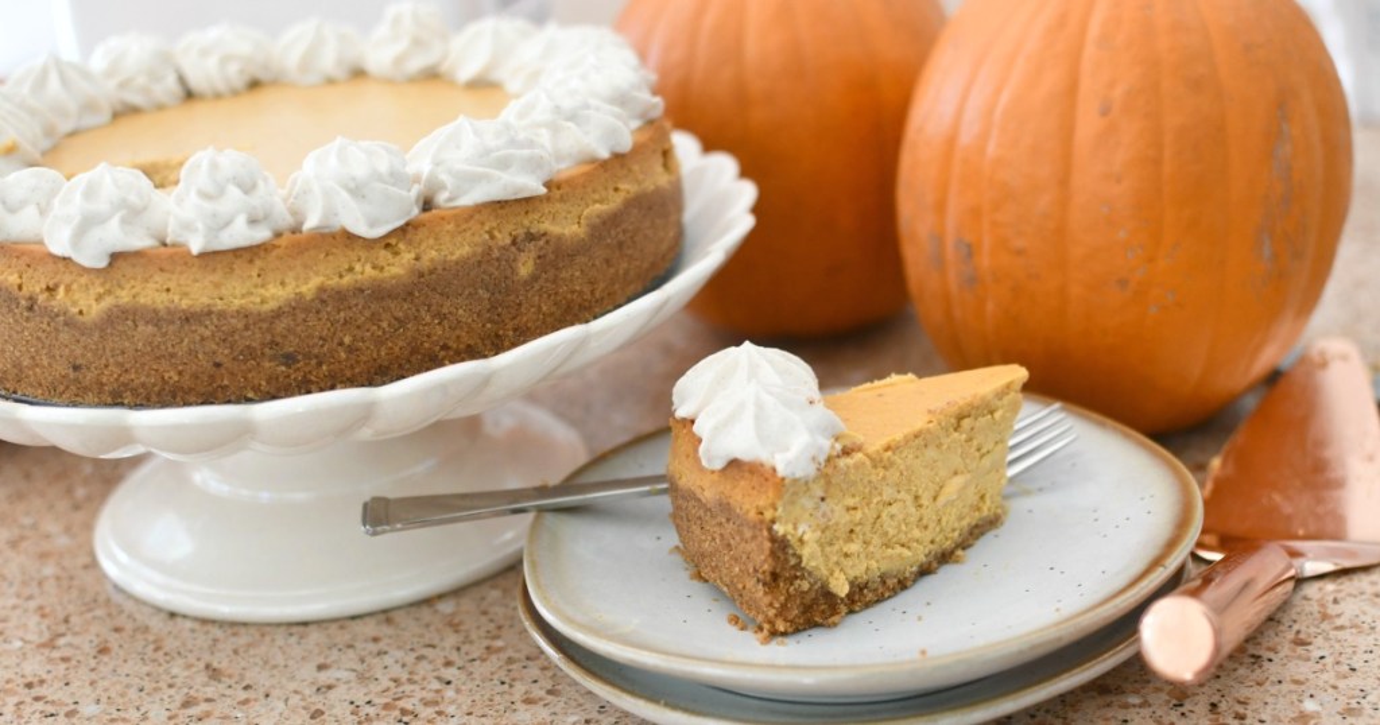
Operator: Could you check which is nearer to the camera, the cake stand pedestal base or the whipped cream swirl on slice at (758, 410)?
Robot: The whipped cream swirl on slice
Operator: Could you check which is nearer to the camera, point (1123, 290) or the white ceramic plate at (906, 635)?
Robot: The white ceramic plate at (906, 635)
Operator: Could you check which is nearer to the camera, point (1144, 224) or the slice of cheesecake?
Robot: The slice of cheesecake
